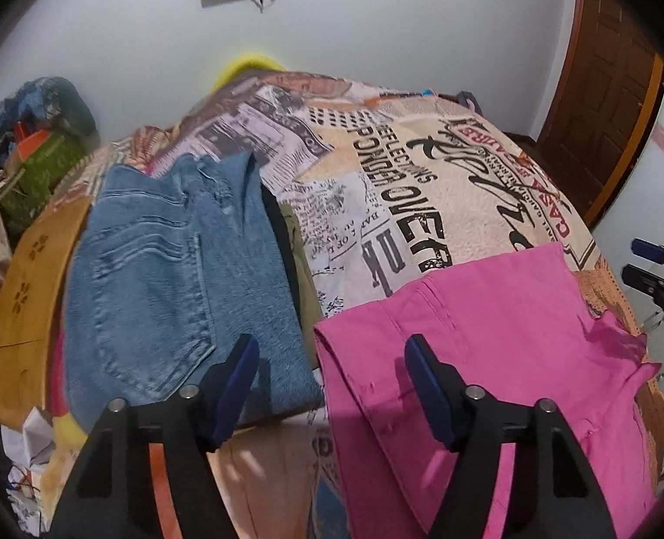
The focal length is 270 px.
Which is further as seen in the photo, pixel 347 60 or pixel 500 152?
pixel 347 60

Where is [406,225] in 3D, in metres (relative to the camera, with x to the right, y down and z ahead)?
(0.064, -0.037, 0.219)

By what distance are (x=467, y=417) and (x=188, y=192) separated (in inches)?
10.64

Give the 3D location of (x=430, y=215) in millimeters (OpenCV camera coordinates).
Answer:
(87, -48, 222)

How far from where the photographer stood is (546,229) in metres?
0.256

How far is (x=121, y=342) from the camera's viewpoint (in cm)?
14.2

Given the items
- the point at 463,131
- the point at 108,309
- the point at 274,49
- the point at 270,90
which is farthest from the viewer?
the point at 274,49

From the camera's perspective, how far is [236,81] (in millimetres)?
459

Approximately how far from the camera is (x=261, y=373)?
14.2 cm

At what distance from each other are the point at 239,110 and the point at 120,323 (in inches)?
16.17

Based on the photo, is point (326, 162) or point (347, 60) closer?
point (326, 162)

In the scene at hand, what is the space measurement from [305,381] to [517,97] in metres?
2.226

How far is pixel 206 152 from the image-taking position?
355 mm

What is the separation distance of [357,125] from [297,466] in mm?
466

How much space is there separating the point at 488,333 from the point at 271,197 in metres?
0.242

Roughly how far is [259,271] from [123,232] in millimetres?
139

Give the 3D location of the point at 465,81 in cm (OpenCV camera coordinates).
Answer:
(82.5, -116.3, 119.1)

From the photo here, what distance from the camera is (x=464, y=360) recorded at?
14.1 centimetres

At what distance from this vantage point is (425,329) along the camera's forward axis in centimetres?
14.9

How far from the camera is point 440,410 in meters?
0.074

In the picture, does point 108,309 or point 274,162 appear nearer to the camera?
point 108,309

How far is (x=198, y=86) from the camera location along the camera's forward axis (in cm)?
93.9

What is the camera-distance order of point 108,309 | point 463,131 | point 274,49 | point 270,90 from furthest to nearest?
point 274,49 > point 270,90 > point 463,131 > point 108,309
